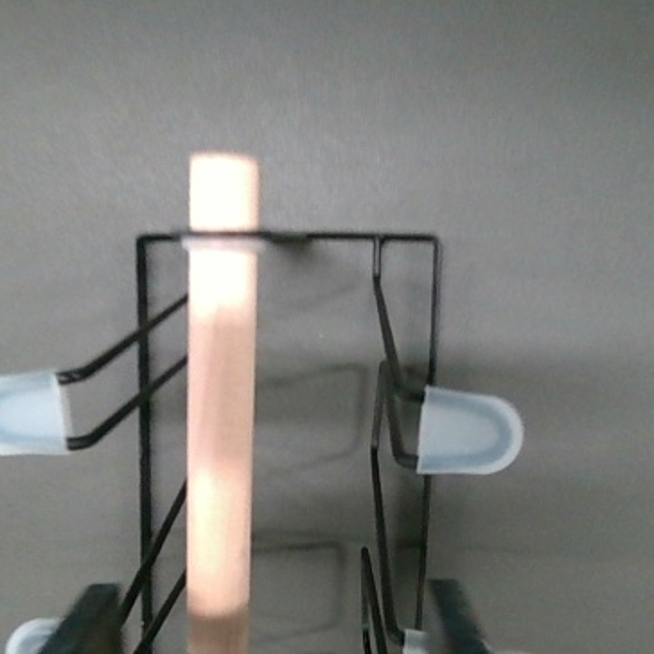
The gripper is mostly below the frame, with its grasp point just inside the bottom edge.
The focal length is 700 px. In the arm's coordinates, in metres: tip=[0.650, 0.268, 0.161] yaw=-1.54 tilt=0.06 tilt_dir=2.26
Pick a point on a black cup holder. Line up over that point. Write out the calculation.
Black cup holder: pixel (279, 478)
Spot straight below the gripper: (314, 467)
Error right in the image: about -0.017 m
Error up in the image: about -0.005 m
Image right, in the arm's axes = (cos(yaw), sin(yaw)) = (cos(-1.54), sin(-1.54)) = (0.031, -1.000)
Image up, in the arm's axes = (-sin(yaw), cos(yaw)) = (1.000, 0.031)
Move = error right * image right + error up * image up = -0.017 * (0.031, -1.000) + (-0.005) * (1.000, 0.031) = (-0.006, 0.017) m
Target = tip + move = (0.650, 0.268) + (-0.006, 0.017) = (0.644, 0.285) m
Length of the move = sqrt((-0.006)^2 + 0.017^2) = 0.018 m
Lined up before the move (within 0.02 m)? 0.018 < 0.02, so yes
